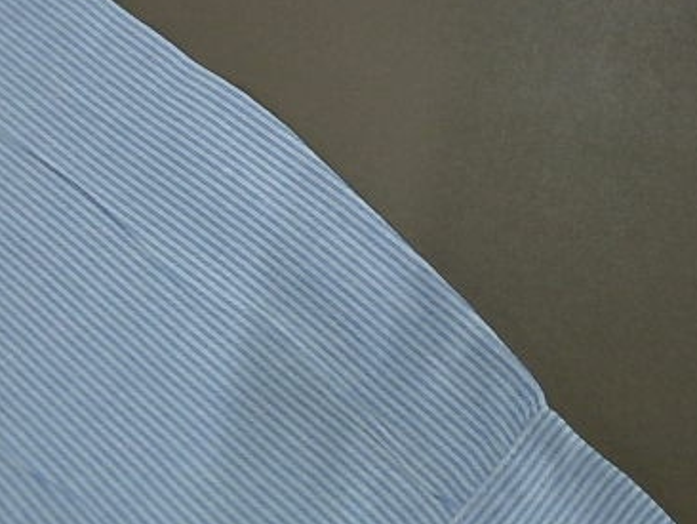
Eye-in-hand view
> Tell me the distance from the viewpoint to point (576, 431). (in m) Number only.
0.22
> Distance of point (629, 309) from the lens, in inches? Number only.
9
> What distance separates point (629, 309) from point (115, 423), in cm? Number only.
14
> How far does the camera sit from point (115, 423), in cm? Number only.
24
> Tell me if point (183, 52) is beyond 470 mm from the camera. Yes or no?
no
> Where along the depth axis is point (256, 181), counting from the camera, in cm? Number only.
25
